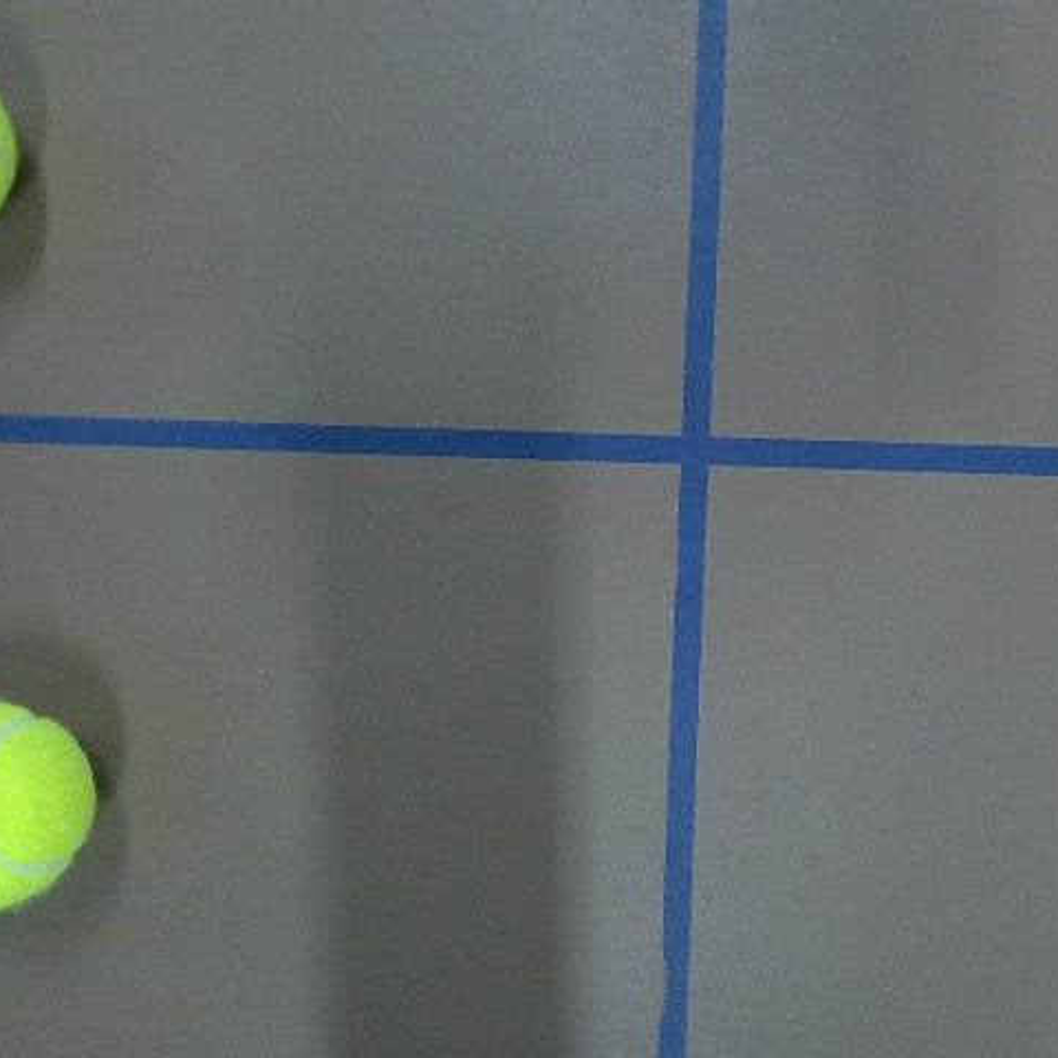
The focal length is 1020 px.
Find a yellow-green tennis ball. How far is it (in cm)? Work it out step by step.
Location: (25, 772)
Opposite edges: (27, 710), (27, 898)
Span in pixels = 898 - 710 = 188 px
Physical span ~ 6.0 cm
Depth = focal length * physical span / span in pixels = 1020 * 6.0 / 188 = 32.6 cm
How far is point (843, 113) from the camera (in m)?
0.356
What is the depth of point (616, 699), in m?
0.365
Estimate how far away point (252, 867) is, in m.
0.369
